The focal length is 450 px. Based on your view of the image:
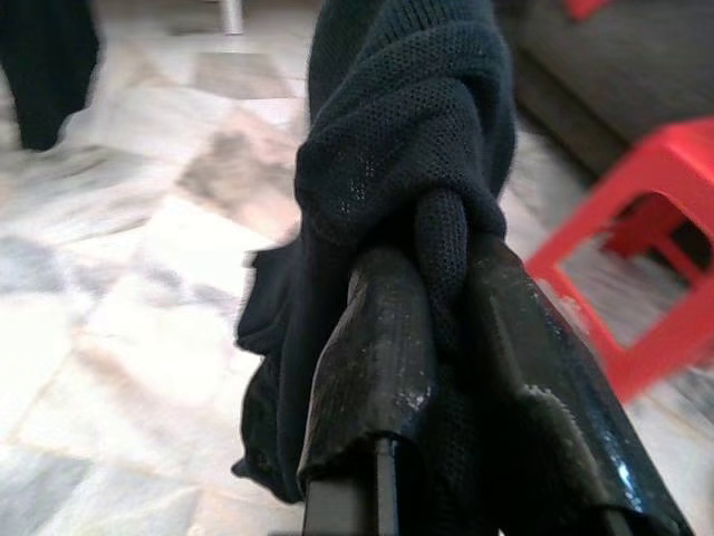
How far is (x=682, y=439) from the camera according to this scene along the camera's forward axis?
0.863 m

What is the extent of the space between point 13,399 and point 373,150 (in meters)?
0.912

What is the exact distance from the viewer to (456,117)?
0.078m

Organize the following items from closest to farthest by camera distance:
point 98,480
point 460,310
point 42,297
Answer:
point 460,310
point 98,480
point 42,297

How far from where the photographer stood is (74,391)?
76.3 cm

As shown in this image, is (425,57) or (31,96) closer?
(425,57)

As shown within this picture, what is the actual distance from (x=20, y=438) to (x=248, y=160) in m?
0.730

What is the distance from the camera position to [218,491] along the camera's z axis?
2.322 ft

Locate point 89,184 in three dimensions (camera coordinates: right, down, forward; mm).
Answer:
(-611, -170, 1023)

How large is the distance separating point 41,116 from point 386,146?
1.177 m

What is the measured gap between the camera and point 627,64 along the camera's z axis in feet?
3.207

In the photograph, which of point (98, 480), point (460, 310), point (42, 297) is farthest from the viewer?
point (42, 297)

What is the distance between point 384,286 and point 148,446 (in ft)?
2.641

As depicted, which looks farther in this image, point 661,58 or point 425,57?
point 661,58

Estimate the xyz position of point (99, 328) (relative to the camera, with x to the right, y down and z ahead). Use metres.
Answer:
(-0.479, 0.126, 0.831)

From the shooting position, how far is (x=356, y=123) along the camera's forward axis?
79mm

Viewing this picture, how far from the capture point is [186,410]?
2.522ft

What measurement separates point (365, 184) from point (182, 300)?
0.882 meters

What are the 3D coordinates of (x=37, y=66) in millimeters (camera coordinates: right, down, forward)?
(-645, -386, 907)

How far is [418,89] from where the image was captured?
7.8 cm

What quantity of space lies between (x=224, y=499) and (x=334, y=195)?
29.90 inches

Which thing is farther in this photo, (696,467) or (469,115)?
(696,467)

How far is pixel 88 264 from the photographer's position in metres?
0.902
